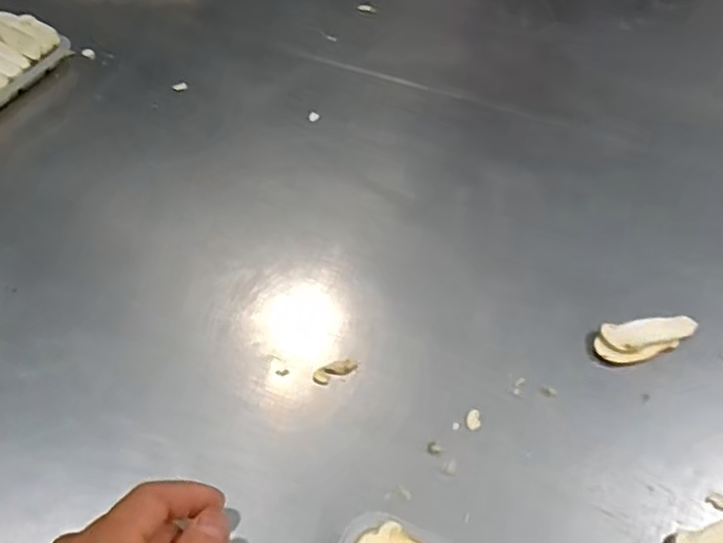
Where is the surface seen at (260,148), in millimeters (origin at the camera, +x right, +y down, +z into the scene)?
(-81, -99, 513)

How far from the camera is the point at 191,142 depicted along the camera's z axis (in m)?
0.503

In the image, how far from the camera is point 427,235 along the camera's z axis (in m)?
0.503

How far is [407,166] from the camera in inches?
20.38

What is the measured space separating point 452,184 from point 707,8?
34.6 cm

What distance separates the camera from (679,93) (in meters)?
0.583

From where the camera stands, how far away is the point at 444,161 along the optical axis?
51.8 centimetres

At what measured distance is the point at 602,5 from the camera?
2.173 feet

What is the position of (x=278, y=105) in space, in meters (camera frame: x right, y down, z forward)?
(-0.070, -0.140, 0.538)

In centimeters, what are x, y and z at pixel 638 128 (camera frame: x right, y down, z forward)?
(21.0, -11.3, 55.0)

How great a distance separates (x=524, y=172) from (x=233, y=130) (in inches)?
8.86

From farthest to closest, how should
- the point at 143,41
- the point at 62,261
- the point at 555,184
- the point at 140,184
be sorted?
the point at 143,41 → the point at 555,184 → the point at 140,184 → the point at 62,261

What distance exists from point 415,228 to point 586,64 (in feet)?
0.767

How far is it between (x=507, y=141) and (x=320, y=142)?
0.142 metres

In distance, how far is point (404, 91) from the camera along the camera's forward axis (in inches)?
21.52

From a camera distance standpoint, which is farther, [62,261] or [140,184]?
[140,184]

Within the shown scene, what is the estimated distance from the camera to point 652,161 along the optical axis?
529 millimetres

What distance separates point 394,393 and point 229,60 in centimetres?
32.0

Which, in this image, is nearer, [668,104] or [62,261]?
[62,261]

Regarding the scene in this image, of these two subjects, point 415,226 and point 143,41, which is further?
point 143,41

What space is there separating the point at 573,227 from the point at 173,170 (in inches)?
11.64

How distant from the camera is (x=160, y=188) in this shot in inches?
18.43

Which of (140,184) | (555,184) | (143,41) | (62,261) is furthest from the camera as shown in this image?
(143,41)
